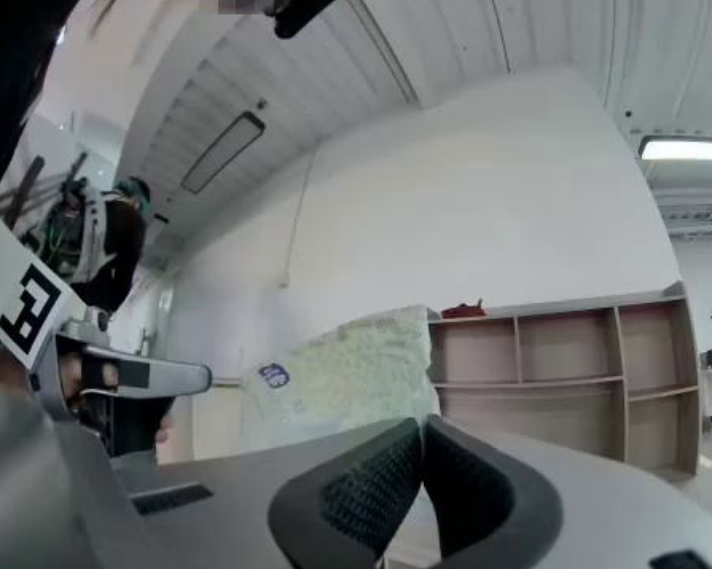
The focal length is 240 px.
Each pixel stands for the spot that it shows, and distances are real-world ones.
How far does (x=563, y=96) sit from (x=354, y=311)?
1765mm

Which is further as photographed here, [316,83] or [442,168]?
[316,83]

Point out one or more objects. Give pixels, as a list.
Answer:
- pack (348, 364)

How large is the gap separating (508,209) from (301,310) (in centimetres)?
124.2

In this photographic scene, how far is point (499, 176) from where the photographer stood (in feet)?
3.181

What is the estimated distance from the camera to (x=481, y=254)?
2.977 feet

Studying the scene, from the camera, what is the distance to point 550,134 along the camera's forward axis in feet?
2.840

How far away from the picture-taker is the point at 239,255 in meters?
2.266

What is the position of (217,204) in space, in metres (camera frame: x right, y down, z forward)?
(-1.852, -1.031, 3.064)

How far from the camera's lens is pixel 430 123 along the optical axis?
4.548ft

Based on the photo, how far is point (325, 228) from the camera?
1.589m

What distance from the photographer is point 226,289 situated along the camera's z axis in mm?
2222

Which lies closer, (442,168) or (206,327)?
(442,168)

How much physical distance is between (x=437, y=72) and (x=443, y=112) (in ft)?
1.334

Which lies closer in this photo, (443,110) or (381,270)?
(381,270)

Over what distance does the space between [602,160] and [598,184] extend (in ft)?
0.542

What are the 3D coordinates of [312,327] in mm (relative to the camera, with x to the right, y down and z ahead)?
(-245, 239, 1370)

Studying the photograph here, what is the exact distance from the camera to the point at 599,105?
722 millimetres
